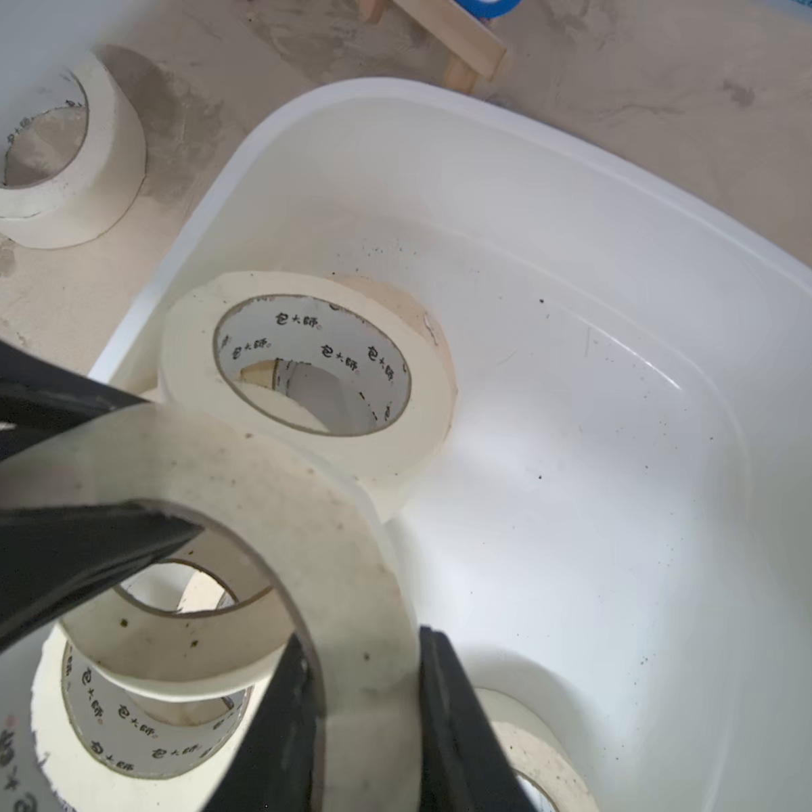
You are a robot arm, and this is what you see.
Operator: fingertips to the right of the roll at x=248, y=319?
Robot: yep
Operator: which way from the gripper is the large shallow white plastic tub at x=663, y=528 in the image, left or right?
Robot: right
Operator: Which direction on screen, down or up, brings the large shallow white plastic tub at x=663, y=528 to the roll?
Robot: up
